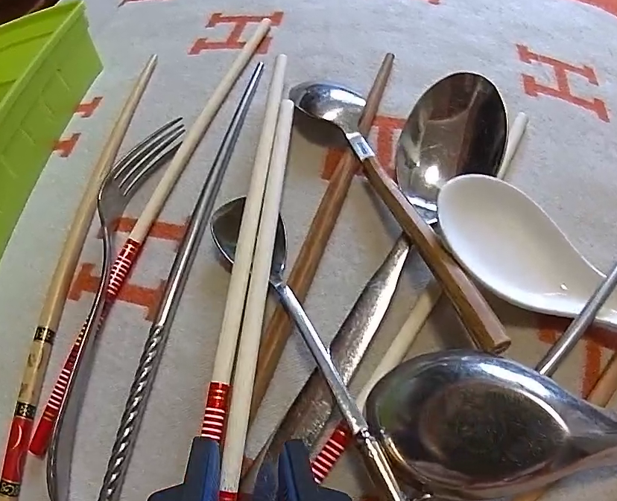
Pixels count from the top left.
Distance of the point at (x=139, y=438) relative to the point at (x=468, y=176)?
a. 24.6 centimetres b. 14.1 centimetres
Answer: b. 14.1 centimetres
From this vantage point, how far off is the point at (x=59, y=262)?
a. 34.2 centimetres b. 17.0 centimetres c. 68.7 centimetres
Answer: b. 17.0 centimetres
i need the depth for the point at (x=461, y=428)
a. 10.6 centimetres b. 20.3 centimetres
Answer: a. 10.6 centimetres
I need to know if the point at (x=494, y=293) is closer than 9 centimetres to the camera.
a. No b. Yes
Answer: a. No
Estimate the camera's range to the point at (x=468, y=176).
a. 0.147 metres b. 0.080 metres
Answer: a. 0.147 metres
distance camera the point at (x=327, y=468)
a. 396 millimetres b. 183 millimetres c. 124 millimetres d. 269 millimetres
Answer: c. 124 millimetres
